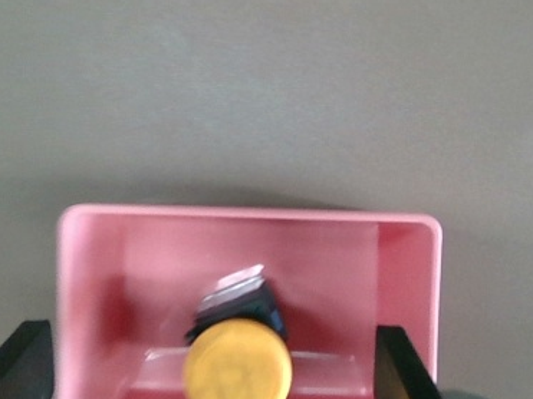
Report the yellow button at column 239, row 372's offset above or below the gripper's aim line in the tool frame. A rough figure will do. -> 3 centimetres down
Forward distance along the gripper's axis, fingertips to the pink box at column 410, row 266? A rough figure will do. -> 7 centimetres
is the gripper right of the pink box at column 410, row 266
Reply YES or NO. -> NO
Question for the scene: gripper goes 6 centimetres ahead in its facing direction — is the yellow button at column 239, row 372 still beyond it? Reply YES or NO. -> NO
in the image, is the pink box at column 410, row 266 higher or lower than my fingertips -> higher
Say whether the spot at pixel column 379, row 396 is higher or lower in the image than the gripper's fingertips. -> lower
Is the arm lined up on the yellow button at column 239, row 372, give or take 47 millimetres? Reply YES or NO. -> YES
